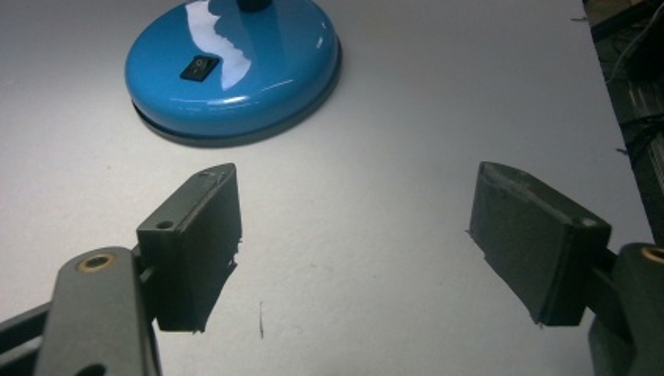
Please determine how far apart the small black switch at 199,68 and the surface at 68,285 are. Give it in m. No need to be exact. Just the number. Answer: 0.17
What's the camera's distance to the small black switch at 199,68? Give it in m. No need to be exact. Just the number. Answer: 0.20
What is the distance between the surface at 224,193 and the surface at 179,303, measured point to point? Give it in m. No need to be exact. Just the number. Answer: 0.03
